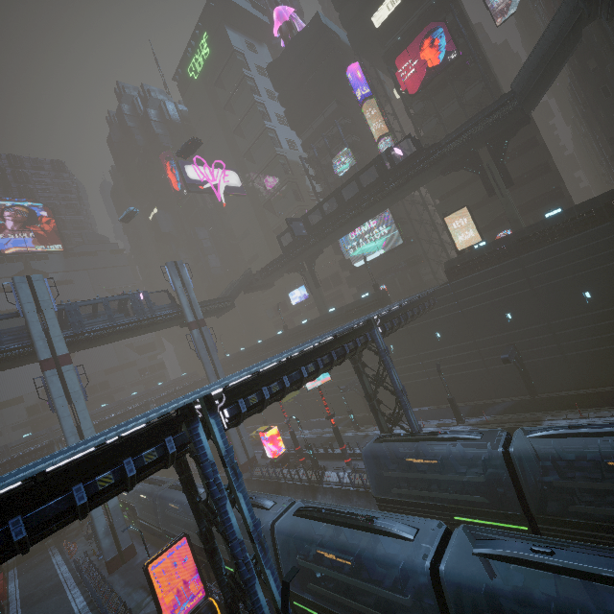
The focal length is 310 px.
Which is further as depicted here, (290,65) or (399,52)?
(290,65)

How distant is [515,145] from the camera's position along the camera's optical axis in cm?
3375

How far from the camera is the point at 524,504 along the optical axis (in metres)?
13.5

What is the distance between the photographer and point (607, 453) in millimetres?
12820

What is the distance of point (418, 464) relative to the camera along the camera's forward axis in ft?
55.5

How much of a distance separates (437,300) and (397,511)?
65.8 feet

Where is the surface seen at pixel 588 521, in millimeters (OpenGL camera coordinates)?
(10748, -8185, -11719)

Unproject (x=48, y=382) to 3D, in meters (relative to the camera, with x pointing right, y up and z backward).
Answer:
(-22.73, -6.62, -26.98)

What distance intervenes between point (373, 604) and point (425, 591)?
2.37 m

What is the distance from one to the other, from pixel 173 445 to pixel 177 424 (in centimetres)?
70

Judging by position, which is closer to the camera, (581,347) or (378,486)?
(378,486)

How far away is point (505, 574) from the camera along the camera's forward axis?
930 centimetres

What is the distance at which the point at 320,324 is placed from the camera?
42812mm

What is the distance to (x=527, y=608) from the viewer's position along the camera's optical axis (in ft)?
28.7

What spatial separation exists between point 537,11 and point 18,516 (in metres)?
76.8

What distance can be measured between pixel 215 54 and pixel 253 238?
3970cm

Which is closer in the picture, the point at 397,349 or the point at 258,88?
the point at 397,349

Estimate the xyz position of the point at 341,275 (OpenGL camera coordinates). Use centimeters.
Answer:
(628, 575, -5662)

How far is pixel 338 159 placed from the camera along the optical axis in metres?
45.4

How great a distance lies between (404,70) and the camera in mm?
37062

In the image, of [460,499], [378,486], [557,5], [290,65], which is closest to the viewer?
[460,499]

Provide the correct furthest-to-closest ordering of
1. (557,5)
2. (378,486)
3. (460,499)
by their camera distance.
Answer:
(557,5)
(378,486)
(460,499)

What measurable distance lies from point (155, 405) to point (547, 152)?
67.3 meters
